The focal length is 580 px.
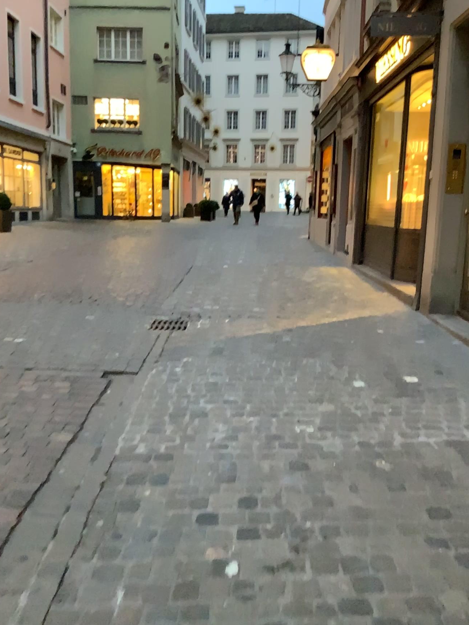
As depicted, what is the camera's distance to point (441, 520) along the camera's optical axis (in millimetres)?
2228

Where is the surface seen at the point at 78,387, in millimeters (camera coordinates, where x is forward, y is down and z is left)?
(3580, 465, 959)

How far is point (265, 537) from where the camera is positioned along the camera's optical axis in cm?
213

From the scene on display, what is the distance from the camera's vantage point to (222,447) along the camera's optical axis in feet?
9.32

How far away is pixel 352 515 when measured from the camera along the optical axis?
7.43 ft

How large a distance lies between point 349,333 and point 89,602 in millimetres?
3373

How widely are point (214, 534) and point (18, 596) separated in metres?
0.68

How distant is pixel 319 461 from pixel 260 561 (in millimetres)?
798

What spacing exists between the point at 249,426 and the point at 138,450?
2.05 ft

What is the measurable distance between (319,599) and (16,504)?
4.07ft

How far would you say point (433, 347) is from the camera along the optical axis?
14.7 feet

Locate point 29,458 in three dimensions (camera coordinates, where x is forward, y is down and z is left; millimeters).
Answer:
(2693, 673, 944)

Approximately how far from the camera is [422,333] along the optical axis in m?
4.79

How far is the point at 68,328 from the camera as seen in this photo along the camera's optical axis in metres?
4.62

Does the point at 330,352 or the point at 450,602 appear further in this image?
the point at 330,352

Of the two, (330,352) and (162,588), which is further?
(330,352)

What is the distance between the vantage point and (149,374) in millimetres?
3871

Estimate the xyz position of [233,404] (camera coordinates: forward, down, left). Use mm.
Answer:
(3411, 539, 7)

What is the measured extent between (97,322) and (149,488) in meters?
2.53

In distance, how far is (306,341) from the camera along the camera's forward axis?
15.1 ft
